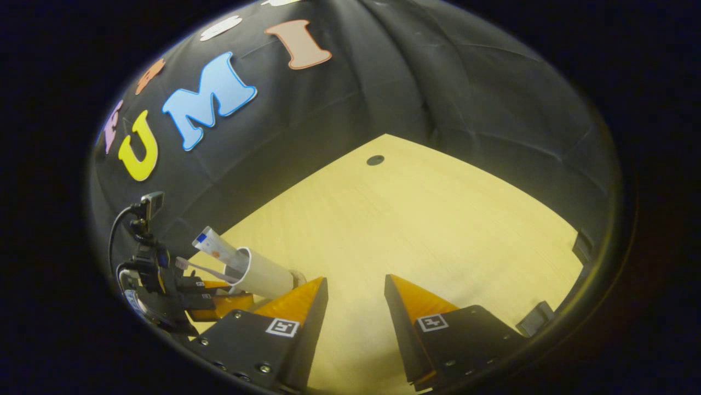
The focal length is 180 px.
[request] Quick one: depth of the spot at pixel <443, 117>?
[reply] About 46.2cm from the camera.
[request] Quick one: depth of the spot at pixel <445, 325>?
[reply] About 6.1cm from the camera.
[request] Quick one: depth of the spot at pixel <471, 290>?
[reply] About 17.4cm from the camera.
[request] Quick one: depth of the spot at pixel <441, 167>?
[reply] About 36.6cm from the camera.
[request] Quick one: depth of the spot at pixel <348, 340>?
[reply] About 18.2cm from the camera.
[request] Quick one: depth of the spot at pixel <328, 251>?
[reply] About 32.9cm from the camera.
